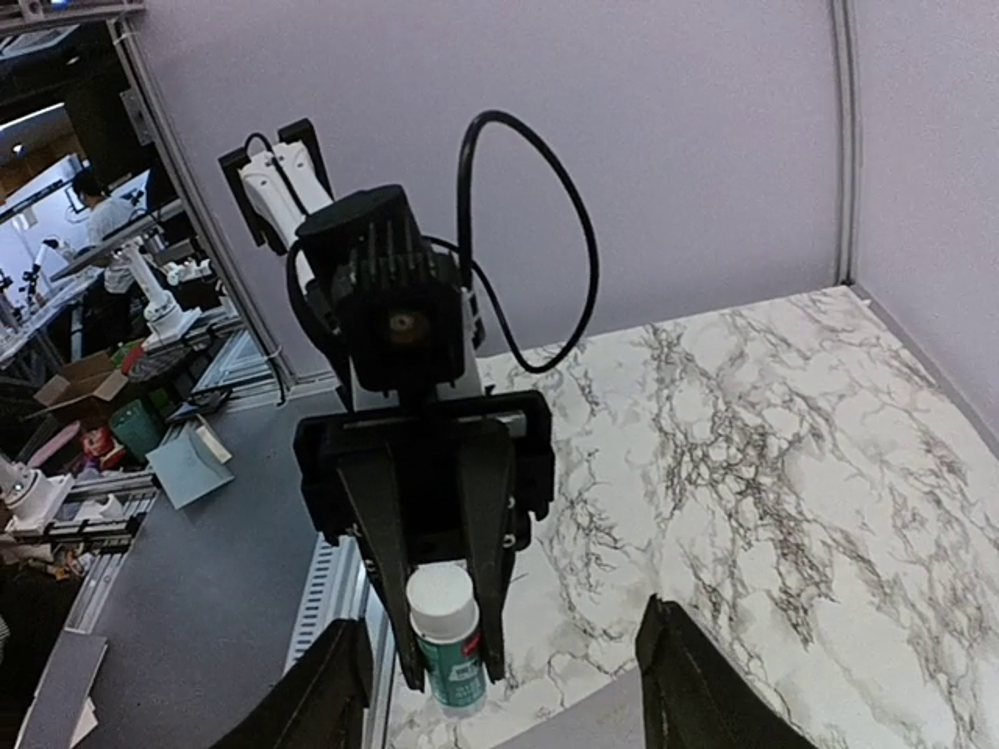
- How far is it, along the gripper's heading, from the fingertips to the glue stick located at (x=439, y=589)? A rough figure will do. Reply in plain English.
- The along-axis distance from the fingertips to the glue stick works out to 0.03 meters.
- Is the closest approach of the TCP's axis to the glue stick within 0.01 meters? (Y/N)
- N
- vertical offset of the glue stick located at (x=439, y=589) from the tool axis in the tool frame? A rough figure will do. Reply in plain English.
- The TCP, moving up or down in the gripper frame to center on the glue stick located at (x=439, y=589), needs to go 0.02 meters down.
